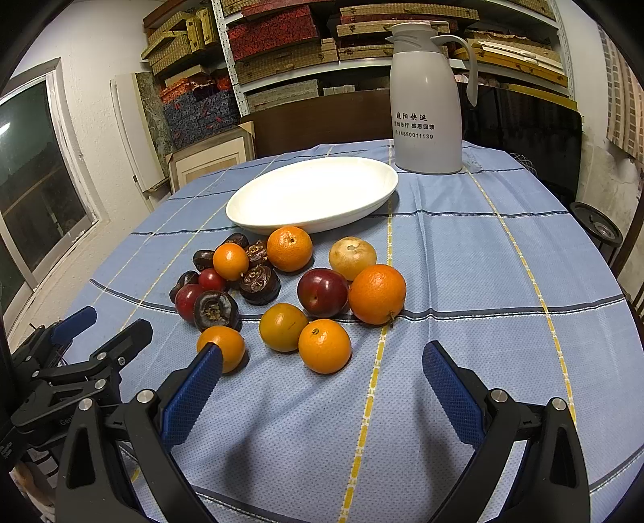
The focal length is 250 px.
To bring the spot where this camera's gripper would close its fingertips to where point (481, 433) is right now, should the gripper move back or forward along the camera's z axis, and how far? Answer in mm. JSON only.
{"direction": "back", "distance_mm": 76}

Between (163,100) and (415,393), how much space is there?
1928 millimetres

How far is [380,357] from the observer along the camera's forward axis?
0.17 meters

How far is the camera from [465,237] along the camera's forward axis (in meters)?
0.25

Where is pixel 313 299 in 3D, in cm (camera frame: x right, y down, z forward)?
(-0.8, 1.9, 18.8)

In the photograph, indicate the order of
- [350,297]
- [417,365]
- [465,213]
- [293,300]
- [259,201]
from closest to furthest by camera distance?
1. [417,365]
2. [350,297]
3. [293,300]
4. [465,213]
5. [259,201]

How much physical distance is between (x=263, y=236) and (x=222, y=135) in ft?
3.86

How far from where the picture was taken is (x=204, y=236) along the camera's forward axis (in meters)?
0.37

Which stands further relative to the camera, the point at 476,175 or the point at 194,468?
the point at 476,175

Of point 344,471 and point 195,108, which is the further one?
point 195,108

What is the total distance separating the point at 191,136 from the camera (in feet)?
4.12

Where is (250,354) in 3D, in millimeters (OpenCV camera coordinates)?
(-59, 65, 189)

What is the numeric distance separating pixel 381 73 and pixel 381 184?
1.05 m

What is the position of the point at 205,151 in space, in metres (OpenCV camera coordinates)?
(-0.683, -0.709, 1.185)

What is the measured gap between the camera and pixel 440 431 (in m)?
0.12

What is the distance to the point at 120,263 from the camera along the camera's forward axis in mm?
382

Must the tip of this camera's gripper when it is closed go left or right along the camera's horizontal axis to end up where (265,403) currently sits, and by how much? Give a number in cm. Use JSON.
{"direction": "left", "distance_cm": 4.2}

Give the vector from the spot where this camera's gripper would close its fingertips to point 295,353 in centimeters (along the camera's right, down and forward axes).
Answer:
(-2.3, 2.4, 5.2)

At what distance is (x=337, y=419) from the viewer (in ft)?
0.45

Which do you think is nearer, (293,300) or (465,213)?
(293,300)

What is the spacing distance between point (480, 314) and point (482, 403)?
135 mm

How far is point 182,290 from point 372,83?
127.6 cm

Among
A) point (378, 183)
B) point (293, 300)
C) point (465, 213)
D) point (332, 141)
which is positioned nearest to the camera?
point (293, 300)

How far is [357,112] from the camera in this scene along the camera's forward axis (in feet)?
3.27

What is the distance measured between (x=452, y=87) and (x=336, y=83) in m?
0.97

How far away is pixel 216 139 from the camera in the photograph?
1.15 metres

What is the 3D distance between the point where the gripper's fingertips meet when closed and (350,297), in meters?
0.06
